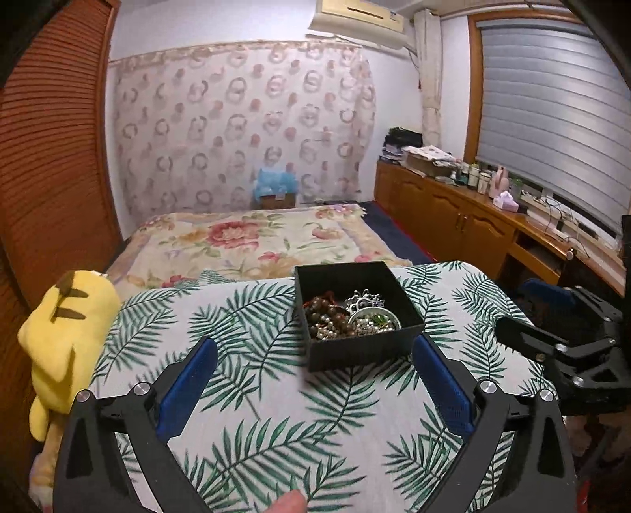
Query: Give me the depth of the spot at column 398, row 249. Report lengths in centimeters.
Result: 109.1 cm
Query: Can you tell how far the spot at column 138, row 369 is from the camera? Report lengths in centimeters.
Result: 21.6 cm
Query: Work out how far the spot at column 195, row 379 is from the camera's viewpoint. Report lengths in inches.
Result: 3.3 in
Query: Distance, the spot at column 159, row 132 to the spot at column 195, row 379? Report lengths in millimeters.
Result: 2145 mm
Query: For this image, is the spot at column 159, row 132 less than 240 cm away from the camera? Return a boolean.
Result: True
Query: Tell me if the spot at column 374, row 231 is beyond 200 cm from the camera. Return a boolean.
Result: False
